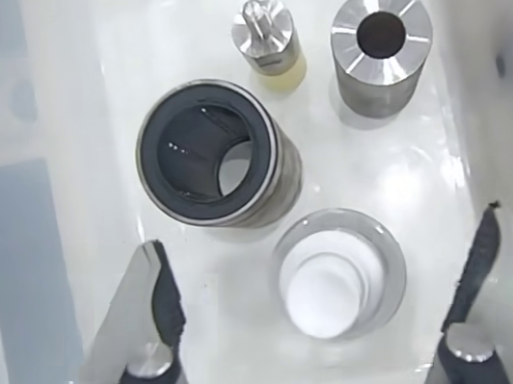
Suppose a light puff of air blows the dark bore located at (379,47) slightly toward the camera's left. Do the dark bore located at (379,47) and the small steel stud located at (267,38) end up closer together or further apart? closer together
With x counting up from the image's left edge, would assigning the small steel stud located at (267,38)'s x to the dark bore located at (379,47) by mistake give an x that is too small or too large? too small
